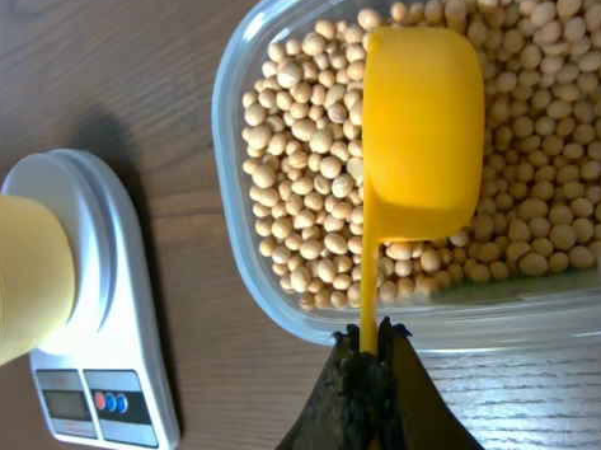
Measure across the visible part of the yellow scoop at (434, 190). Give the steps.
Physical size: about 3.0 cm
Endpoints: (365, 190), (478, 191)
Size in pixels = sqrt((478 - 365)^2 + (191 - 190)^2) = 113 px
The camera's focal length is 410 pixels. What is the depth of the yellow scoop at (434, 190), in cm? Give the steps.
Depth = focal length * physical size / size in pixels = 410 * 3.0 / 113 = 10.9 cm
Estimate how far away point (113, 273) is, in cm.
26.5
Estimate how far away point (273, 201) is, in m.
0.142
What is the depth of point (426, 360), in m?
0.191
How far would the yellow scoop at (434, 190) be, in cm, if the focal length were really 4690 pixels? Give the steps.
Depth = focal length * physical size / size in pixels = 4690 * 3.0 / 113 = 124.5 cm
